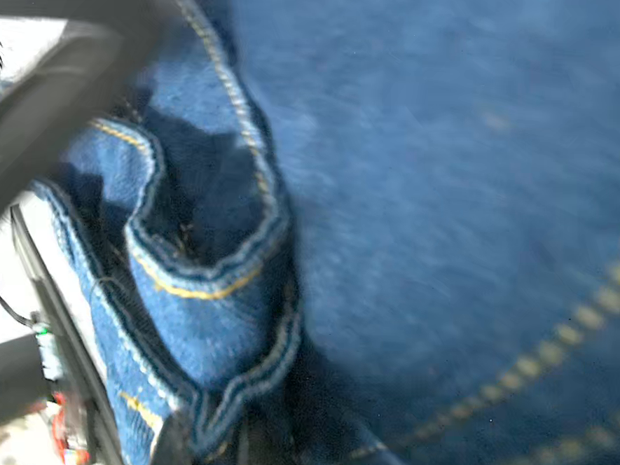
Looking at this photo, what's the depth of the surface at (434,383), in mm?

88

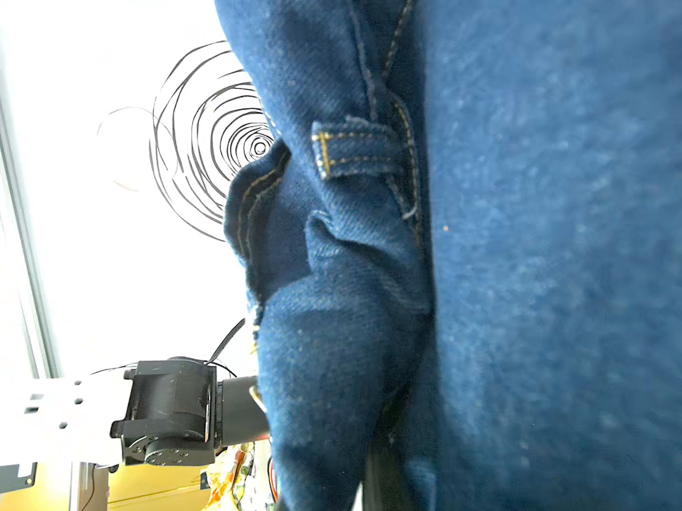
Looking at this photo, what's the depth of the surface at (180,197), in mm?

575

